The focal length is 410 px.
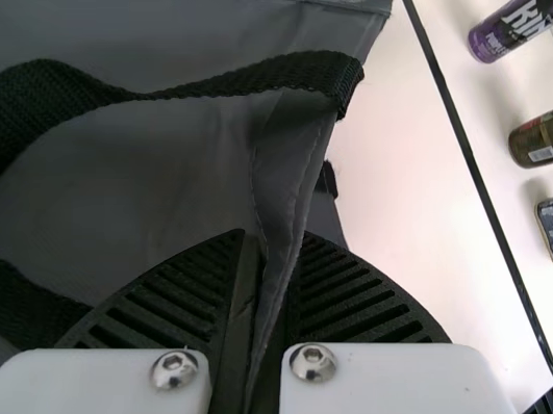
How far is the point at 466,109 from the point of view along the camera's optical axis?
20.98 inches

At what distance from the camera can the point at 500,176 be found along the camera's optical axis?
21.02 inches

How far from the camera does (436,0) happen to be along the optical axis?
0.56m

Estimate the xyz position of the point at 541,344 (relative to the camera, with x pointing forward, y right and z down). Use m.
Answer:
(0.499, 0.338, 0.176)

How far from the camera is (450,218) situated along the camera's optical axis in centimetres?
47.9

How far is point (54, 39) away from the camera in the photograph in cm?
29.2

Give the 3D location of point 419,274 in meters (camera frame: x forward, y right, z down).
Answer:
(0.443, 0.158, 0.074)

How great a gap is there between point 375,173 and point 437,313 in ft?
0.56

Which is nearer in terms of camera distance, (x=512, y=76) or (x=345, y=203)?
(x=345, y=203)

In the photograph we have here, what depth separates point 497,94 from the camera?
0.57 meters

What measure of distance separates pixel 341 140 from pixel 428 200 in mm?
131

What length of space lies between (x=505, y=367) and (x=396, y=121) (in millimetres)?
321

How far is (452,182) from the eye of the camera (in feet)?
1.62

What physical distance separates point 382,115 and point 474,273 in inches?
8.62

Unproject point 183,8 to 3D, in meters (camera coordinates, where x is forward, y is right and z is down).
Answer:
(0.320, -0.072, -0.156)

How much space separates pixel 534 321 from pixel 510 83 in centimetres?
34.4

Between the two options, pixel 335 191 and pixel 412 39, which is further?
pixel 412 39

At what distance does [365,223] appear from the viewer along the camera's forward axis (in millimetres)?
429

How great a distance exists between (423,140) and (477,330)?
23.3 cm

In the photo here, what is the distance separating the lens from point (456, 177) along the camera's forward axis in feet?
1.64

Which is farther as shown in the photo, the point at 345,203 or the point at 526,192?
the point at 526,192
